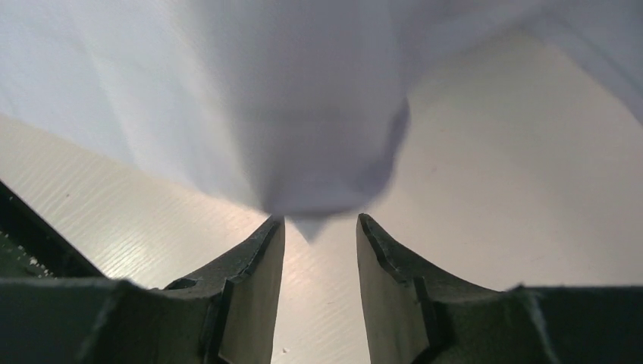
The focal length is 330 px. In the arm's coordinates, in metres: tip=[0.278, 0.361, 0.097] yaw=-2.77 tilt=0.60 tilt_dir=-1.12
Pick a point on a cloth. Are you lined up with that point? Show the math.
Cloth: at (303, 114)
Spot straight below the gripper: (328, 170)
Error right in the image ≈ -0.017 m
Error up in the image ≈ 0.040 m
Image right, in the arm's axes = (cos(yaw), sin(yaw)) = (cos(-2.77), sin(-2.77)) = (-0.932, -0.363)
Image up, in the arm's axes = (-sin(yaw), cos(yaw)) = (0.363, -0.932)
Move = error right × image right + error up × image up = -0.017 × (-0.932, -0.363) + 0.040 × (0.363, -0.932) = (0.030, -0.031) m
Goal = tip + move = (0.278, 0.361) + (0.030, -0.031) = (0.308, 0.330) m
Distance to move = √(0.030² + (-0.031)²) = 0.043 m
Lined up (within 0.02 m)? 0.043 ≥ 0.02, so no
